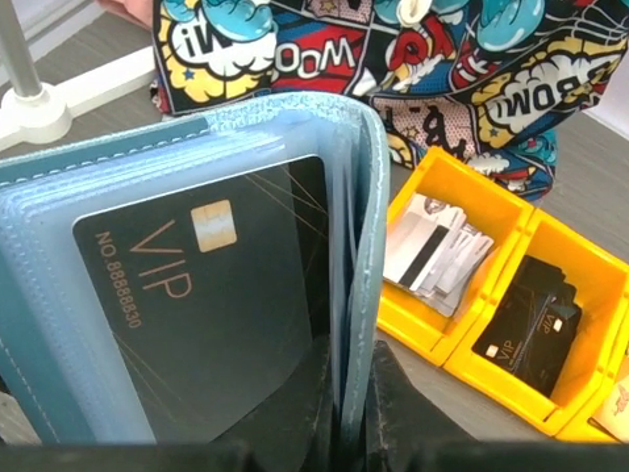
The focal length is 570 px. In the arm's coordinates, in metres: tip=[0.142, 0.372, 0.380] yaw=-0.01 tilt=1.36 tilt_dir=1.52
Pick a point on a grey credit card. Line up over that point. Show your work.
Grey credit card: pixel (205, 255)
Where the gripper would land: (348, 351)
Gap right in the picture ≈ -0.037 m
Gap up in the picture ≈ 0.013 m
Picture right, in the arm's axes = (cos(yaw), sin(yaw)) = (cos(-0.01), sin(-0.01)) = (1.000, -0.010)
Picture up, in the arm's axes = (-sin(yaw), cos(yaw)) = (0.010, 1.000)
Move = gap right × picture right + gap up × picture up = -0.037 × (1.000, -0.010) + 0.013 × (0.010, 1.000) = (-0.037, 0.013) m
Goal = tip + move = (0.142, 0.372) + (-0.037, 0.013) = (0.105, 0.385) m
Distance to move = √((-0.037)² + 0.013²) = 0.039 m
Lined up before moving (within 0.02 m)? 0.039 ≥ 0.02, so no
